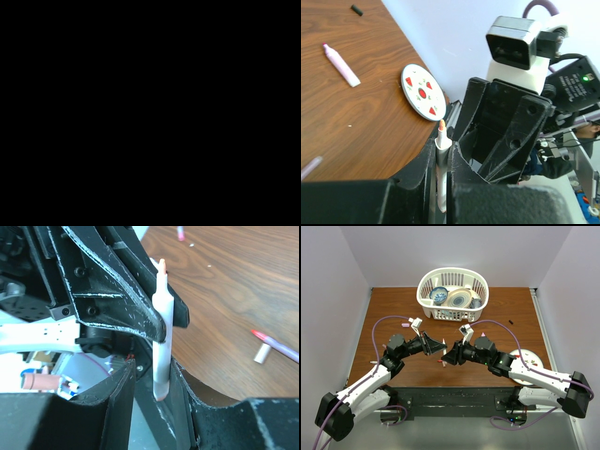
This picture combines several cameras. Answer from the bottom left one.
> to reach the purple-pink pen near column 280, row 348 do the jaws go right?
yes
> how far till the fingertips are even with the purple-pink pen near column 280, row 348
7.8 cm
